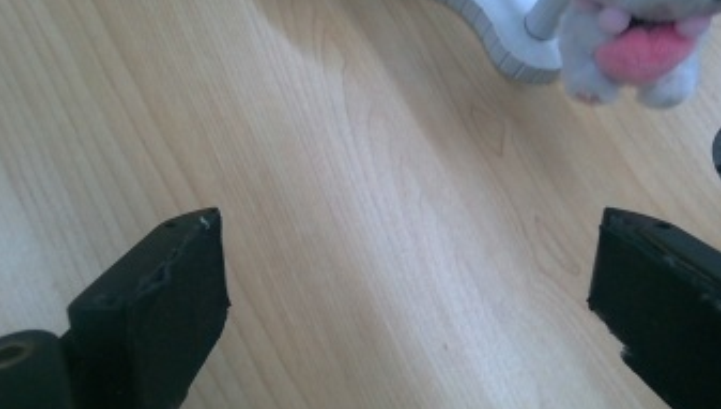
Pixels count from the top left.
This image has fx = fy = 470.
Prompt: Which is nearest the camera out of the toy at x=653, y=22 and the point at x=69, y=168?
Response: The toy at x=653, y=22.

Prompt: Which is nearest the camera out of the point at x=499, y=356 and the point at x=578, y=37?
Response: The point at x=578, y=37.

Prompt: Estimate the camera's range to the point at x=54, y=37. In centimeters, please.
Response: About 24.8 cm.

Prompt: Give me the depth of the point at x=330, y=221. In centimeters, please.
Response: About 23.6 cm.

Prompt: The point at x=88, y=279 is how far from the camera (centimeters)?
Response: About 22.2 cm.

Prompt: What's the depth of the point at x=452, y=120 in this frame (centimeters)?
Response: About 25.4 cm.

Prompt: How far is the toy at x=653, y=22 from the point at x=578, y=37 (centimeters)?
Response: About 2.6 cm.

